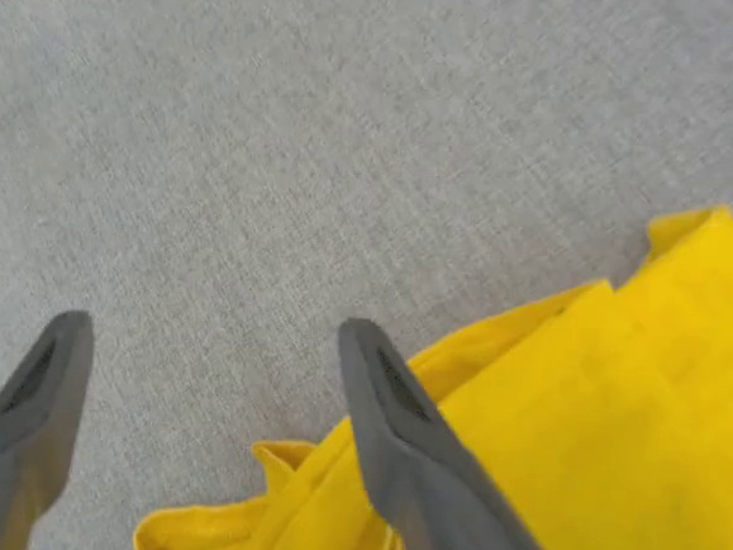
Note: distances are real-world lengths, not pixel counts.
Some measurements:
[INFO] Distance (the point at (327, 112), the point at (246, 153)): 1.1 inches
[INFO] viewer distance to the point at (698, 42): 7.5 inches
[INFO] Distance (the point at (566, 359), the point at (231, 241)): 4.0 inches
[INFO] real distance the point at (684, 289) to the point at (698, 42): 3.1 inches
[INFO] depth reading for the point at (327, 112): 7.9 inches
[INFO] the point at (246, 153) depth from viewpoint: 8.0 inches
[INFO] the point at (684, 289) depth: 6.0 inches
